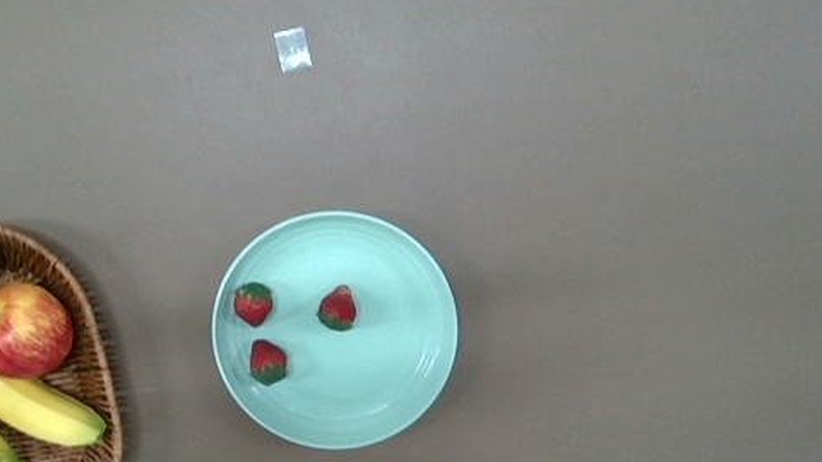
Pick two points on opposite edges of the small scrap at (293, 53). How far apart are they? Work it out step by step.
True size ≈ 3.1 cm
Endpoints: (288, 29), (297, 69)
Apparent size = √((297 − 288)² + (69 − 29)²) = 41 px
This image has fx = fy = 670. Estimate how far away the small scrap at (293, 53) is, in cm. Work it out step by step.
Distance = focal length × true size / apparent size = 670 × 3.1 / 41 = 50.7 cm
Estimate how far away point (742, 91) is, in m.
0.516
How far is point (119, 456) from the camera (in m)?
0.549
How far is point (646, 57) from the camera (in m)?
0.514
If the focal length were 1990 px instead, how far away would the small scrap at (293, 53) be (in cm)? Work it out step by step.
Distance = focal length × true size / apparent size = 1990 × 3.1 / 41 = 150.5 cm
